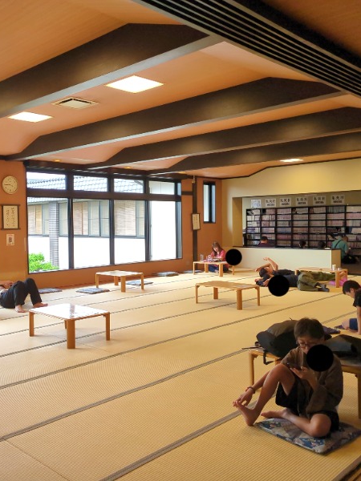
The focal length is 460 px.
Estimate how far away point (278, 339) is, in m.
3.232
